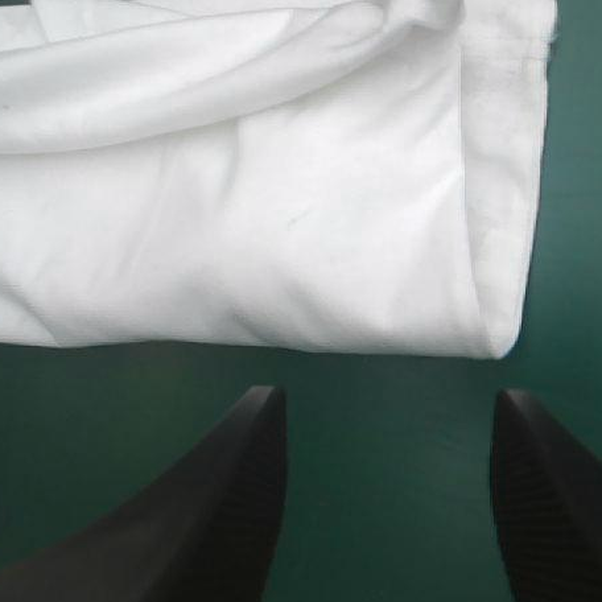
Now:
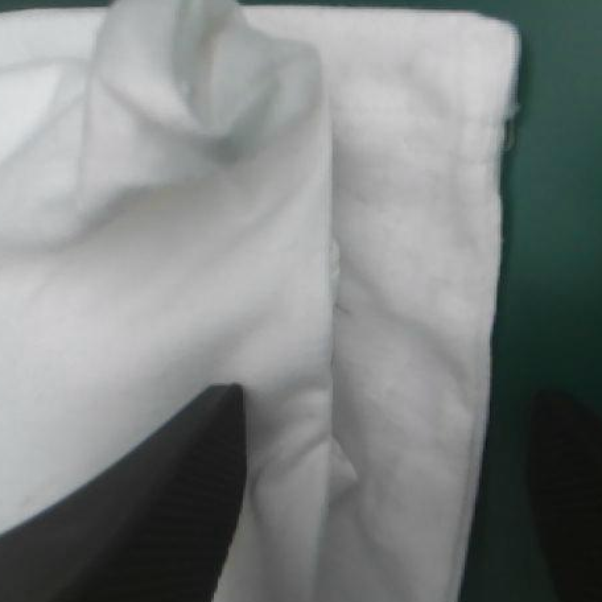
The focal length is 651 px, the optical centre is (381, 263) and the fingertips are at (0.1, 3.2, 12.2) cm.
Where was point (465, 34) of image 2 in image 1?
out of view
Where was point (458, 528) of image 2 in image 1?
[522, 265]
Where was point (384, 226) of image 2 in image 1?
[479, 104]
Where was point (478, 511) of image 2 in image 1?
[531, 260]
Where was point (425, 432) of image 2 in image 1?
[500, 220]
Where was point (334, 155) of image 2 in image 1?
[461, 56]
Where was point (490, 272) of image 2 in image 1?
[541, 122]
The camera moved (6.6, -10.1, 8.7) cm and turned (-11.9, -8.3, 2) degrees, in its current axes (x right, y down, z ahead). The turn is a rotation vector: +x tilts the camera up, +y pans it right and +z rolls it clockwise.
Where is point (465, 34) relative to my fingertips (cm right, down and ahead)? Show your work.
In image 1: out of view, so can't triangulate
Estimated depth ~ 11.7 cm
Right of the camera = (x - centre x) * depth / focal length = (465 - 381) * 11.7 / 651 = 1.5 cm
Down from the camera = (y - centre y) * depth / focal length = (34 - 263) * 11.7 / 651 = -4.1 cm
Offset = (right, down, depth) - fingertips = (1.5, -4.1, 11.7) - (0.1, 3.2, 12.2) = (1.4, -7.3, -0.5) cm
Between the fingers? no
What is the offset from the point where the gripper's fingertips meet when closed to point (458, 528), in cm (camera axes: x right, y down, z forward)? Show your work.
In image 1: (522, 265)
Lens distortion: small
Without the rotation = (522, 265) rotated by (11.9, 8.3, -2) degrees = (627, 118)
Parallax in y = 118 - 528 = -410 px
Pixels from centre = 118 - 263 = -145 px
Depth = (focal length * move down - pixels from centre * move ahead) / parallax = (651 * (-10.1) - (-145) * 8.7) / (-410) = (-6575.1 - (-1261.5)) / (-410) = -5313.6 / (-410) = 13.0 cm
Right of the camera = (x - centre x) * depth / focal length = (458 - 381) * 13.0 / 651 = 1.5 cm
Down from the camera = (y - centre y) * depth / focal length = (528 - 263) * 13.0 / 651 = 5.3 cm
Offset = (right, down, depth) - fingertips = (1.5, 5.3, 13.0) - (0.1, 3.2, 12.2) = (1.4, 2.1, 0.8) cm
Between the fingers? no
